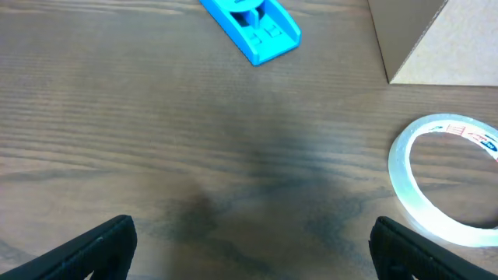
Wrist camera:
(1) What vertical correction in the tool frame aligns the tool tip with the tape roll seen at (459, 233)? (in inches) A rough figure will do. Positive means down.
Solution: 2
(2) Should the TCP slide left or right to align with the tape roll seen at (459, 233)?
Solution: right
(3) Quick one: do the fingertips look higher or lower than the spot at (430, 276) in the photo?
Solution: higher
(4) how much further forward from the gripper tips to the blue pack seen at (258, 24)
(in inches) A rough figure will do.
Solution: 8
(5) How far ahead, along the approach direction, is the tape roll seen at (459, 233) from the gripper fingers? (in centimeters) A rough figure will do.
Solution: 4
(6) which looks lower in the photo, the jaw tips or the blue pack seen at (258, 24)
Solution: the jaw tips
